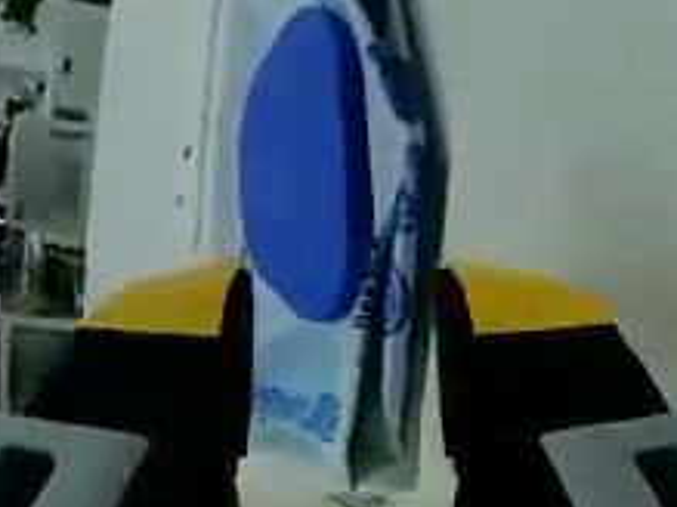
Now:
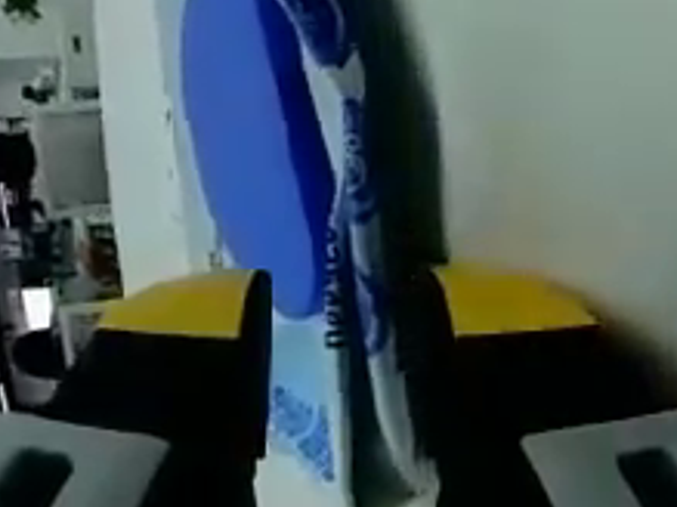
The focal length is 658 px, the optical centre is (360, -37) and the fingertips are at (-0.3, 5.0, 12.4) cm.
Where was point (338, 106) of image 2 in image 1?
[401, 149]
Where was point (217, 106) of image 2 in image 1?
[275, 150]
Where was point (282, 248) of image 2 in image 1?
[315, 268]
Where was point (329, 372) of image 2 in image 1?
[346, 353]
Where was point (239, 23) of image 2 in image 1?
[317, 85]
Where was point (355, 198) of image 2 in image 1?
[406, 213]
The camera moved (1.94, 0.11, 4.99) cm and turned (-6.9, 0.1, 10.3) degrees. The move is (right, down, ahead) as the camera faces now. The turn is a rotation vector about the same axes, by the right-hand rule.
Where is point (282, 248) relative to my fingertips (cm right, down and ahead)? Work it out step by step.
In image 1: (315, 268)
Lens distortion: significant, but it mostly cancels in the depth
Corrected for the turn = (315, 268) rotated by (6.9, -0.1, -10.3) degrees = (362, 180)
Parallax in x = 362 - 282 = 80 px
Pixels from centre = 362 - 360 = 2 px
Depth = (focal length * move right - pixels from centre * move ahead) / parallax = (658 * 1.94 - 2 * 4.99) / 80 = (1276.52 - 9.98) / 80 = 1266.54 / 80 = 15.8 cm
Right of the camera ≈ -2.0 cm
Down from the camera ≈ 7.4 cm
From the fingertips = (right, down, depth) - fingertips = (-2.0, 7.4, 15.8) - (-0.3, 5.0, 12.4) = (-1.7, 2.4, 3.4) cm
Would the fingertips close on that exact spot? no
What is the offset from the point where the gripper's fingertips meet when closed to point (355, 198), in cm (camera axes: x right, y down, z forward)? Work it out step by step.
In image 1: (406, 213)
Lens distortion: too large to triangulate
Depth by eye ≈ 13.1 cm
Right of the camera ≈ -0.1 cm
Down from the camera ≈ 4.9 cm
From the fingertips = (right, down, depth) - fingertips = (-0.1, 4.9, 13.1) - (-0.3, 5.0, 12.4) = (0.2, -0.1, 0.7) cm
Would the fingertips close on that exact spot? maybe
